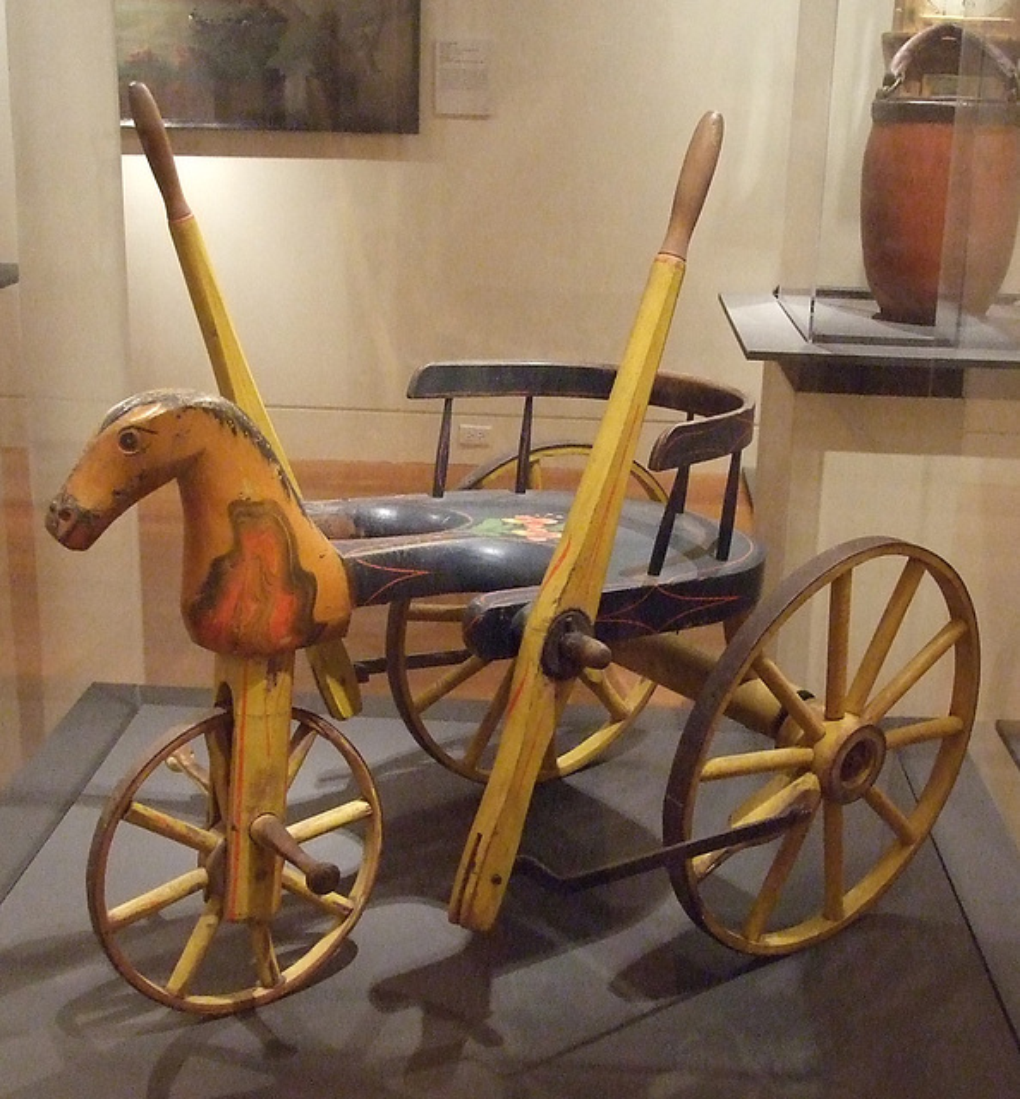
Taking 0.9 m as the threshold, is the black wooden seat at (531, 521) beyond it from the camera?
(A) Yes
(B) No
A
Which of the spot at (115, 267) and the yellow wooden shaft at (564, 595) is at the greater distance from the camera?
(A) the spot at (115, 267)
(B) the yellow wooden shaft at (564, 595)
A
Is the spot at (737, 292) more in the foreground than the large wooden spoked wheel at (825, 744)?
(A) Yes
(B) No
B
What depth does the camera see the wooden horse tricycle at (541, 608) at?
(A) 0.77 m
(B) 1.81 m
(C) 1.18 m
B
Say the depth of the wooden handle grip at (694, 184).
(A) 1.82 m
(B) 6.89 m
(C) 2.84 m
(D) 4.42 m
A
